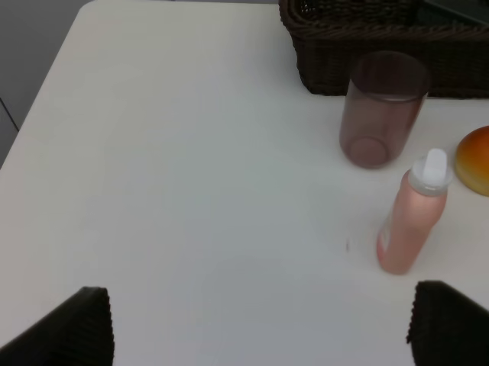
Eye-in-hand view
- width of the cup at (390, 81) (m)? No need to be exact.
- I'd estimate 0.06 m.
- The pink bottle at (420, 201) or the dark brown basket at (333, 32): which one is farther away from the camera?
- The dark brown basket.
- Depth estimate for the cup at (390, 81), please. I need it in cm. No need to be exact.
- I'd estimate 40 cm.
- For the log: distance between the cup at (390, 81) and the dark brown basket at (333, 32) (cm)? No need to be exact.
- The distance is about 9 cm.
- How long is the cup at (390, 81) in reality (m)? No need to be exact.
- It measures roughly 0.11 m.
